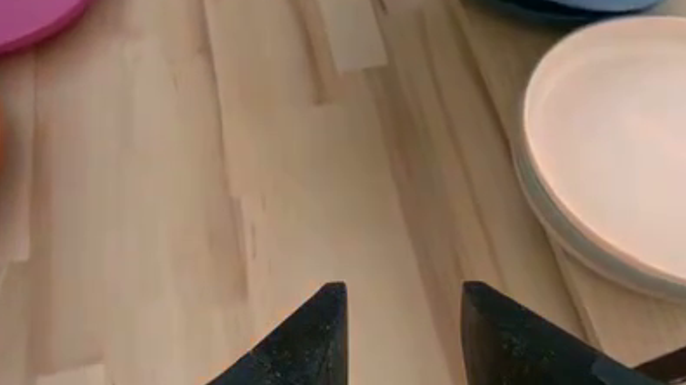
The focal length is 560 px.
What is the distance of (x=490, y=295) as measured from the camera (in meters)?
0.10

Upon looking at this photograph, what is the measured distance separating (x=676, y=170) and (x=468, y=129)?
13.9 centimetres

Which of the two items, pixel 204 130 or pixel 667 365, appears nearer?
pixel 667 365

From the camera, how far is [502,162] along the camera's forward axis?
1.301 ft

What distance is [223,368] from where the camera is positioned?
336 mm

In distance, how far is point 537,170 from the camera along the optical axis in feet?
0.96

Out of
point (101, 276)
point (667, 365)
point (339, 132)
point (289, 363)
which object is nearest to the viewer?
point (289, 363)

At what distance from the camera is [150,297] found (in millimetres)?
358

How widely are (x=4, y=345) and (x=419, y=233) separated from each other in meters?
0.27

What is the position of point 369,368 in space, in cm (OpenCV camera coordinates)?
(1.6, 10.6, 33.4)

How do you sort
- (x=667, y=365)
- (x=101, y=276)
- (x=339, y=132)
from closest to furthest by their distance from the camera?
1. (x=667, y=365)
2. (x=101, y=276)
3. (x=339, y=132)

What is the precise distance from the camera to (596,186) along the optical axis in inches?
12.28

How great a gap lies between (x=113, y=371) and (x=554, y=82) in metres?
0.32

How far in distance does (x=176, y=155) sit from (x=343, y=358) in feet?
1.13

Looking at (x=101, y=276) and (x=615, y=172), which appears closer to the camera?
(x=615, y=172)

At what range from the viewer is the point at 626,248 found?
0.27 meters

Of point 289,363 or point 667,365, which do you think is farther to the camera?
point 667,365

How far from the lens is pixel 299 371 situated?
6.9 cm

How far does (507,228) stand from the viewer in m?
0.37

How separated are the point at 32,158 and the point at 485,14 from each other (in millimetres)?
340

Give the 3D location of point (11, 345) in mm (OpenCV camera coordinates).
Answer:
(-203, 94, 346)

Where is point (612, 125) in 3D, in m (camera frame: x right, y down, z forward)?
(0.164, -0.041, 0.337)

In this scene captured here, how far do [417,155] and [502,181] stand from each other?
0.204ft
